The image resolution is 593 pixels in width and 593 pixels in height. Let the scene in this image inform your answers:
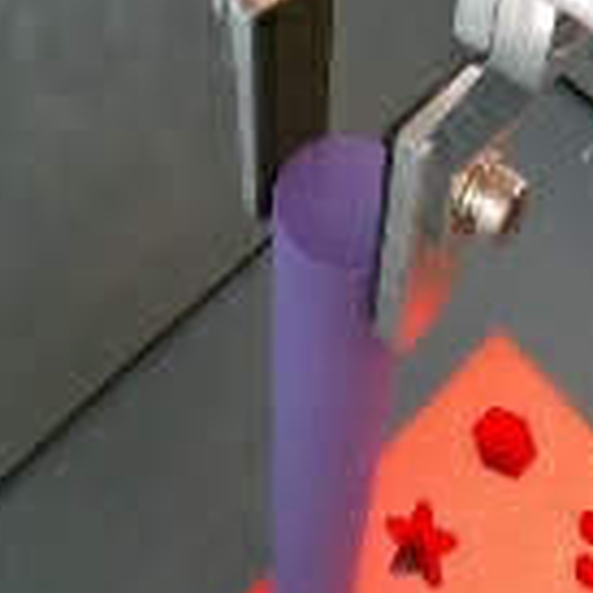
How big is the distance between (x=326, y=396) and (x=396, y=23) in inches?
17.41

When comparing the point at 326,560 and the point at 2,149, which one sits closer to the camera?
the point at 326,560

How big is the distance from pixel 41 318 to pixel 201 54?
17.1 cm

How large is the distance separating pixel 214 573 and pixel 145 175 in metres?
0.199

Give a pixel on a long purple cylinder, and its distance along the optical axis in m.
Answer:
(313,404), 0.178 m

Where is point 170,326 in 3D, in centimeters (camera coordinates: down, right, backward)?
(1.6, -8.7, -47.0)

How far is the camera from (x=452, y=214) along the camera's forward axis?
0.418 ft

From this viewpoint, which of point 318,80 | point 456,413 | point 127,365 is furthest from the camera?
point 127,365

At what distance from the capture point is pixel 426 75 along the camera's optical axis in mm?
582

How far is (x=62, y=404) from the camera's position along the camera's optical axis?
0.426 meters

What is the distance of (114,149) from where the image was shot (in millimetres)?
443

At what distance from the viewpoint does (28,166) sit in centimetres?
41.5

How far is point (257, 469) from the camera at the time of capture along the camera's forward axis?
1.382 ft

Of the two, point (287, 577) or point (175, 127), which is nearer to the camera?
point (287, 577)

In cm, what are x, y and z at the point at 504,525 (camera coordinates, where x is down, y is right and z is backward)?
(9.2, 11.1, -35.4)

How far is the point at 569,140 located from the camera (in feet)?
1.853

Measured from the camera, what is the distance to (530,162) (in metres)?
0.552
